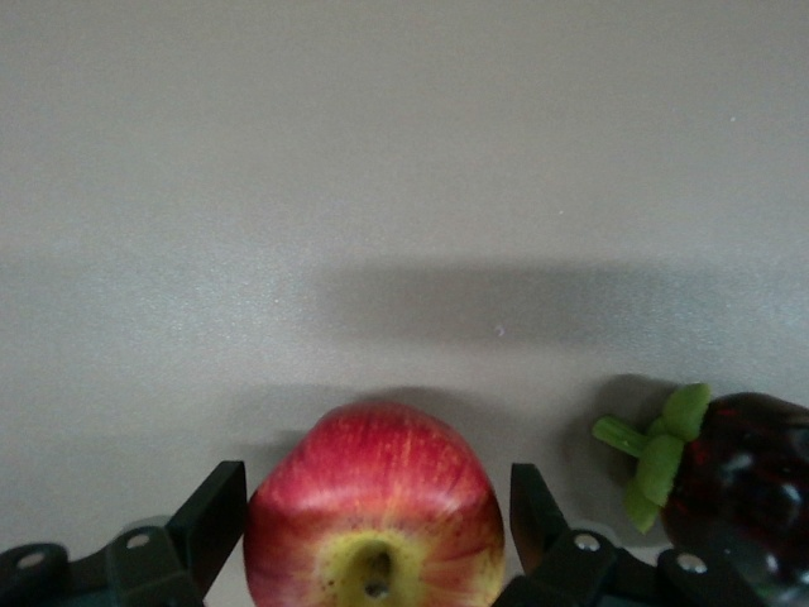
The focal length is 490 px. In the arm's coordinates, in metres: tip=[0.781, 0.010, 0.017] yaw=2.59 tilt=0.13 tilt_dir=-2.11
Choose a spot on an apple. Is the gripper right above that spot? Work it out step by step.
Apple: at (374, 507)
Going straight down, the gripper lands at: (377, 494)
Offset right in the picture ≈ 0.003 m
Offset up in the picture ≈ 0.012 m, ignoring height (the point only appears below the landing spot because of the viewpoint)
Picture right, in the arm's axes = (cos(yaw), sin(yaw)) = (cos(2.59), sin(2.59)) = (-0.852, 0.524)
Picture up, in the arm's axes = (-sin(yaw), cos(yaw)) = (-0.524, -0.852)
Move = offset right × picture right + offset up × picture up = 0.003 × (-0.852, 0.524) + 0.012 × (-0.524, -0.852) = (-0.009, -0.009) m
Goal = tip + move = (0.781, 0.010) + (-0.009, -0.009) = (0.772, 0.001) m
Length of the move = √((-0.009)² + (-0.009)²) = 0.013 m
Lined up (within 0.02 m)? 0.013 < 0.02, so yes
